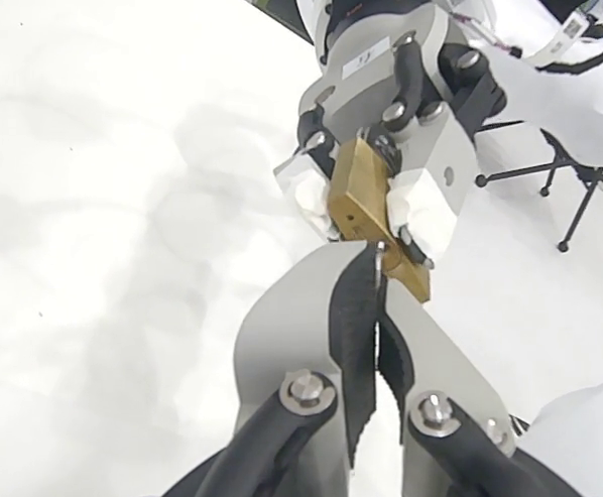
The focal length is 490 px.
Weighing the surface at [543, 294] against the surface at [12, 271] for camera distance, the nearer is the surface at [12, 271].
Weighing the surface at [395, 277] against the surface at [61, 134] for camera distance, the nearer is the surface at [395, 277].
Weighing the surface at [331, 317] against the surface at [176, 329] for camera distance, the nearer is the surface at [331, 317].
Going straight from the surface at [12, 271] to the surface at [61, 134] covers 11.2 cm.
